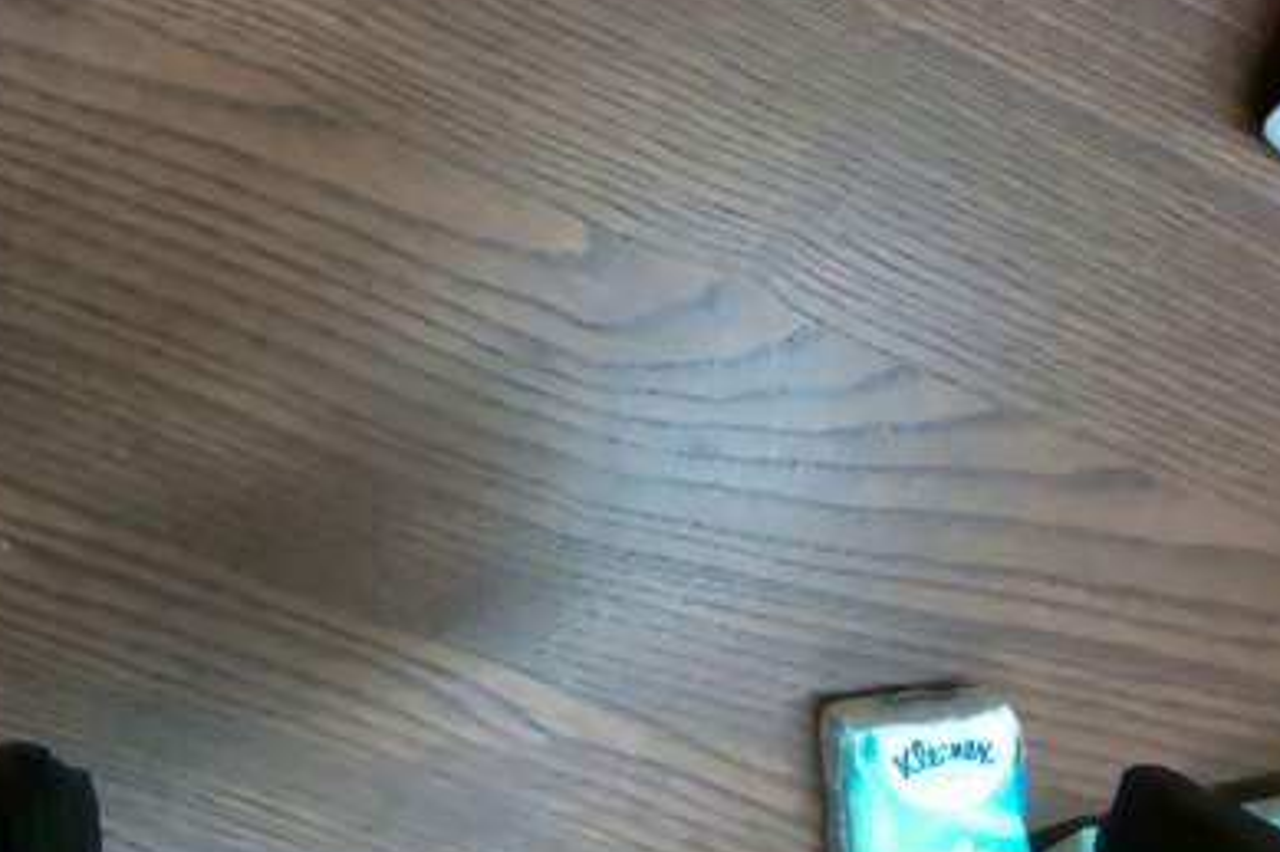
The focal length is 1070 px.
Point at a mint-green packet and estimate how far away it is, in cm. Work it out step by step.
Pixel: (922, 748)
Endpoints: (831, 844), (1024, 832)
Apparent size = √((1024 − 831)² + (844 − 832)²) = 193 px
Physical size ≈ 5.2 cm
Depth = focal length × physical size / apparent size = 1070 × 5.2 / 193 = 28.8 cm
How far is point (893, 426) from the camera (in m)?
0.311
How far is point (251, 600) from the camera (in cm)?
28.8
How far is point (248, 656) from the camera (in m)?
0.289
